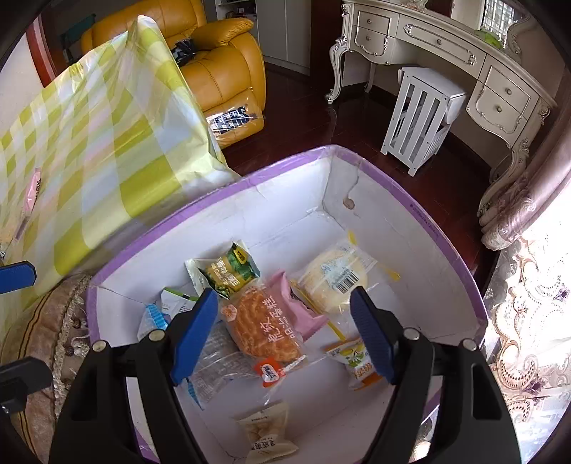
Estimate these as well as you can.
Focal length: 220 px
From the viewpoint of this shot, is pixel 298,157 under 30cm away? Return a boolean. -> true
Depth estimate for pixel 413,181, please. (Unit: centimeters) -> 94.2cm
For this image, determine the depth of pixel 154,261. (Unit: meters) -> 0.197m
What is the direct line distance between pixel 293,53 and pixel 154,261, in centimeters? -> 203.5cm
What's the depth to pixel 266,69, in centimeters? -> 169.8cm
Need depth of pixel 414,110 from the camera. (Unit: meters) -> 0.705m
